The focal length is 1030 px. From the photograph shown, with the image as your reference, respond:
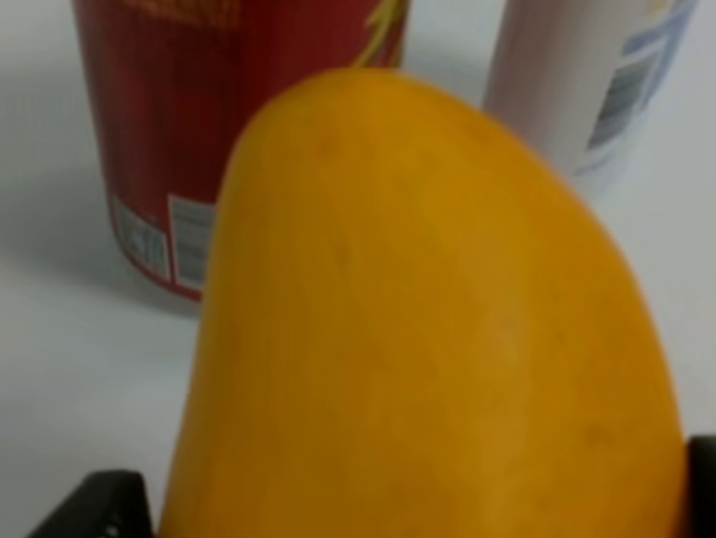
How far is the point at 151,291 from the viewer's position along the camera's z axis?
0.239 m

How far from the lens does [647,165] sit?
11.89 inches

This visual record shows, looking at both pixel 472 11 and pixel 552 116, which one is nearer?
pixel 552 116

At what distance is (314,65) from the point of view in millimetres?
181

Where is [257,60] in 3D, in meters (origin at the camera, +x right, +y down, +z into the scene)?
(-0.017, -0.036, 0.177)

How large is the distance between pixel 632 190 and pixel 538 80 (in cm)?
7.3

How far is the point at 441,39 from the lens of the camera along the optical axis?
1.016ft

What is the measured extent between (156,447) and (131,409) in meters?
0.010

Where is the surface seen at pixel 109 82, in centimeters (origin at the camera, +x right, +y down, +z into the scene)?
(-4.7, -3.5, 19.2)

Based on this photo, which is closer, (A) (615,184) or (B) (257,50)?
(B) (257,50)

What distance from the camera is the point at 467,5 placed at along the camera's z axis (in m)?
0.325

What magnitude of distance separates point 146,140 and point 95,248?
0.184 ft

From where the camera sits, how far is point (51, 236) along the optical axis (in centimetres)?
24.4

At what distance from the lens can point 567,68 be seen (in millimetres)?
227

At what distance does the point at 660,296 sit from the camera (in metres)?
0.267

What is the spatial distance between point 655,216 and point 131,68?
0.532 feet

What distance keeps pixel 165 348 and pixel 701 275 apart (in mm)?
142

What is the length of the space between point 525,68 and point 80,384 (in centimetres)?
12.0

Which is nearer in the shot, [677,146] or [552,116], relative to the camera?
[552,116]

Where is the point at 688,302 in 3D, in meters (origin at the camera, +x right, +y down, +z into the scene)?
(0.085, 0.009, 0.268)

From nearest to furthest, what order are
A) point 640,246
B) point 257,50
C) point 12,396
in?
point 257,50, point 12,396, point 640,246

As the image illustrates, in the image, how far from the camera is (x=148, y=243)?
0.722ft

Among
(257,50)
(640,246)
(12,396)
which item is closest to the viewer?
(257,50)
